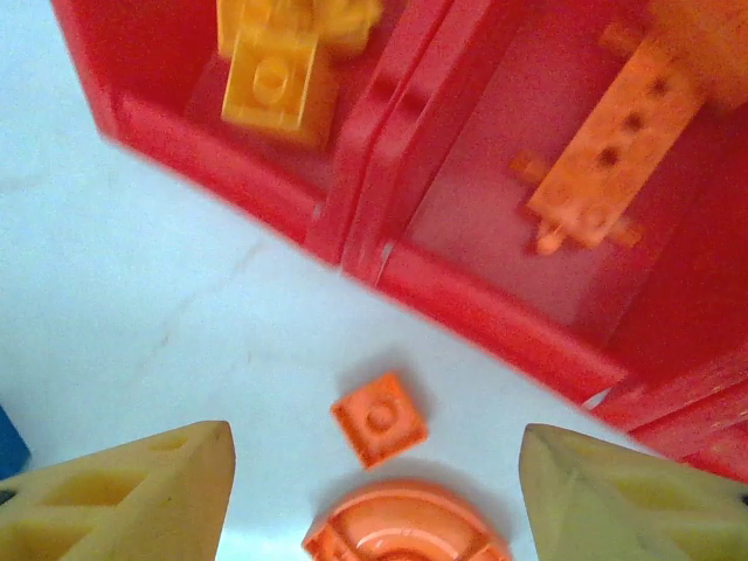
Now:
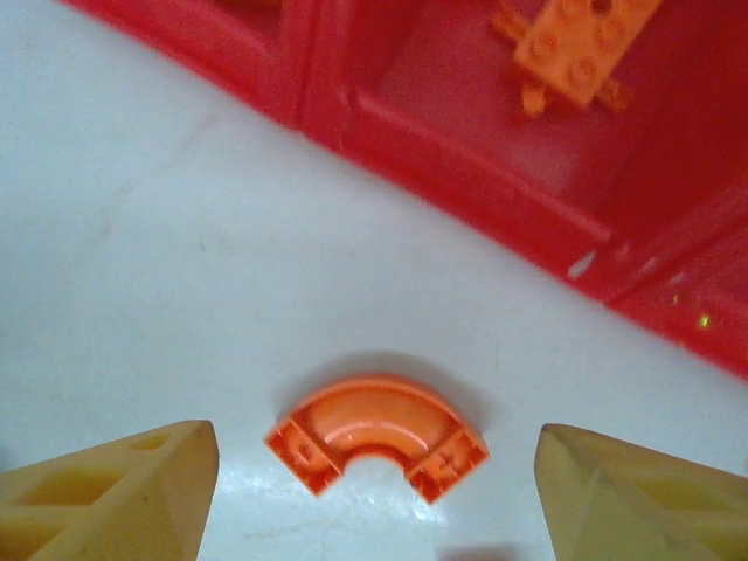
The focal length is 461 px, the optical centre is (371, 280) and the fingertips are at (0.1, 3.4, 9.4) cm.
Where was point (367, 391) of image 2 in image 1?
[397, 499]
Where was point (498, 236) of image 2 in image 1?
[516, 363]
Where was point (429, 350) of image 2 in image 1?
[456, 459]
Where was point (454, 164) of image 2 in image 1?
[473, 302]
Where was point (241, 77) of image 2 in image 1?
[290, 223]
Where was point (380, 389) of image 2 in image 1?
[409, 498]
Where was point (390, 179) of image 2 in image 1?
[417, 310]
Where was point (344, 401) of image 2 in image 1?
[375, 508]
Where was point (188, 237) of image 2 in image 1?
[238, 346]
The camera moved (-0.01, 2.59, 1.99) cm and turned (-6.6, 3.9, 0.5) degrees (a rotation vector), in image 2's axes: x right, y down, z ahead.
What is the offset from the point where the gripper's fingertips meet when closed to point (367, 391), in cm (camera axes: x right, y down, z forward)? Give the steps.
Match in image 1: (397, 499)
Lens distortion: small
Corrected for the turn = (397, 499) rotated by (6.6, -3.9, -0.5) degrees = (367, 437)
Parallax in y = 437 − 391 = 46 px
Pixels from centre = 437 − 280 = 157 px
Depth = (focal length × move down − pixels from centre × move ahead) ÷ parallax = (461 × 2.59 − 157 × 1.99) ÷ 46 = (1193.99 − 312.43) ÷ 46 = 881.56 ÷ 46 = 19.2 cm
Right of the camera = (x − centre x) × depth ÷ focal length = (367 − 371) × 19.2 ÷ 461 = -0.2 cm
Down from the camera = (y − centre y) × depth ÷ focal length = (391 − 280) × 19.2 ÷ 461 = 4.6 cm
Offset = (right, down, depth) − fingertips = (-0.2, 4.6, 19.2) − (0.1, 3.4, 9.4) = (-0.3, 1.2, 9.8) cm
If I closed now, would that point be between the fingertips? no
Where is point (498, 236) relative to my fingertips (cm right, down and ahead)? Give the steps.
Match in image 1: (516, 363)
Lens distortion: small
Corrected for the turn = (516, 363) rotated by (6.6, -3.9, -0.5) degrees = (481, 307)
Parallax in y = 307 − 236 = 71 px
Pixels from centre = 307 − 280 = 27 px
Depth = (focal length × move down − pixels from centre × move ahead) ÷ parallax = (461 × 2.59 − 27 × 1.99) ÷ 71 = (1193.99 − 53.73) ÷ 71 = 1140.26 ÷ 71 = 16.1 cm
Right of the camera = (x − centre x) × depth ÷ focal length = (498 − 371) × 16.1 ÷ 461 = 4.4 cm
Down from the camera = (y − centre y) × depth ÷ focal length = (236 − 280) × 16.1 ÷ 461 = -1.5 cm
Offset = (right, down, depth) − fingertips = (4.4, -1.5, 16.1) − (0.1, 3.4, 9.4) = (4.3, -4.9, 6.7) cm
If I closed now, would that point be between the fingertips? no
